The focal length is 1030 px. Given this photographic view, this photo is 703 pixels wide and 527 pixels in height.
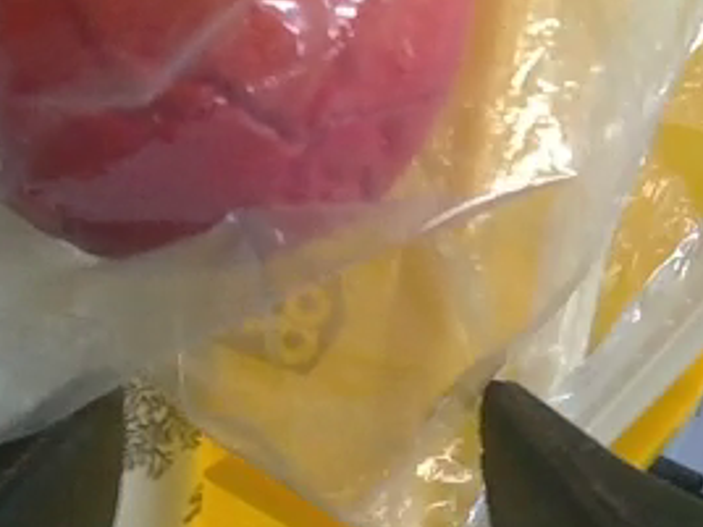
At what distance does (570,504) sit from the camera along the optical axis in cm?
9.9

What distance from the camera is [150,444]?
0.729 ft

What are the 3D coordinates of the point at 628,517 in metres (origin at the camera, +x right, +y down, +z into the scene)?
(0.025, 0.023, 0.094)

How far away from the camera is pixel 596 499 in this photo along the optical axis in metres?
0.098

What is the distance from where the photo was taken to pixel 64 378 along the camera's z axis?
128 mm

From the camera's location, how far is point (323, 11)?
94mm

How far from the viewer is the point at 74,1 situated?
3.55 inches

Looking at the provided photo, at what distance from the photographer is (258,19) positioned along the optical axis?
91 mm

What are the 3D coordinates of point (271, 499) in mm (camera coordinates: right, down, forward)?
(-17, 50, 218)

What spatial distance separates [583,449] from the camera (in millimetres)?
114

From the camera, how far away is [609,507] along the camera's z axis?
0.314ft
